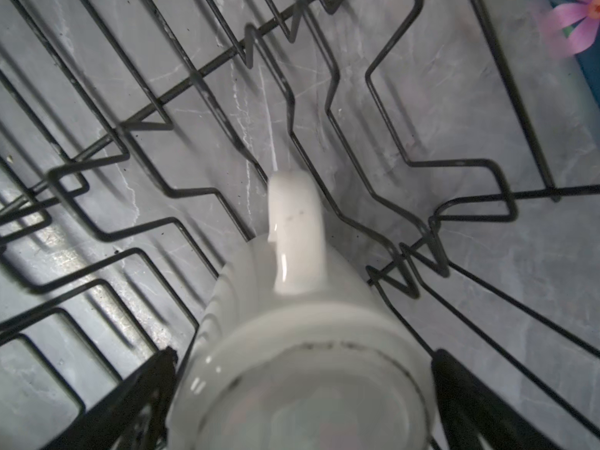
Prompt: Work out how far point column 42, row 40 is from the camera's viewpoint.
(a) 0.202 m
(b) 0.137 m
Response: b

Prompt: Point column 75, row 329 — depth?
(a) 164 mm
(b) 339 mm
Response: a

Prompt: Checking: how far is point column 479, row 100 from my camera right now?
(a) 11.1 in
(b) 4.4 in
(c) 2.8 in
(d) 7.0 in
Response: d

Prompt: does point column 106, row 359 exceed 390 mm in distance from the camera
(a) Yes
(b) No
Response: b

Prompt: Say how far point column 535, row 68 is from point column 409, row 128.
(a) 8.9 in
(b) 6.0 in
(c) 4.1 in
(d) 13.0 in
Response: c

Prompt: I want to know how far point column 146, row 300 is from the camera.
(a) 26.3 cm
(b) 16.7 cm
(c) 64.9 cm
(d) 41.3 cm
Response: b

